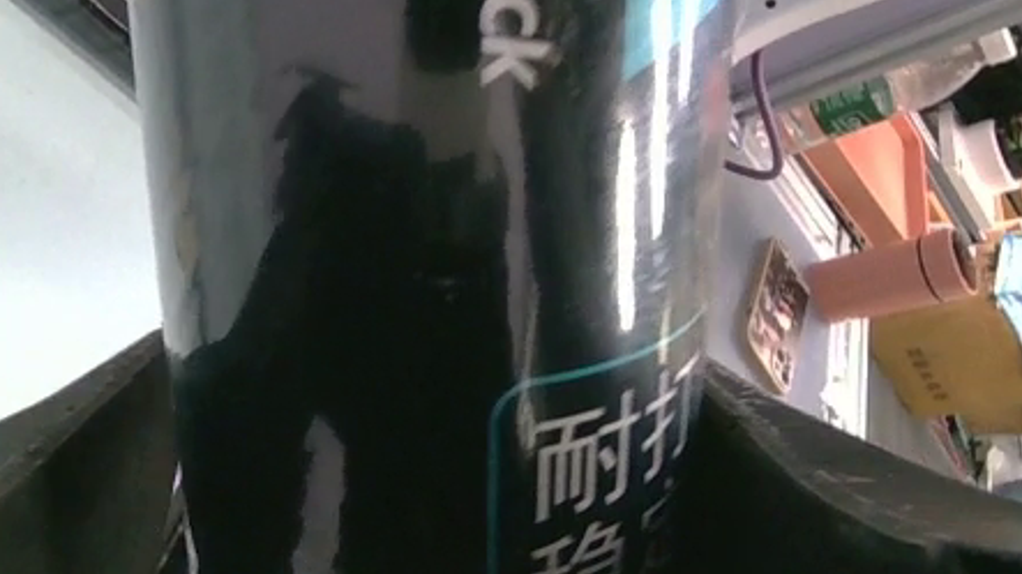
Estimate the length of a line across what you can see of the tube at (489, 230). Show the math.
True size: about 5.9 cm
Endpoints: (158, 230), (714, 230)
Size in the image = 714 - 158 = 556 px
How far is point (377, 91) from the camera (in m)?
0.08
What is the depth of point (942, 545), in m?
0.06
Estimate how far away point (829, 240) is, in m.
0.96
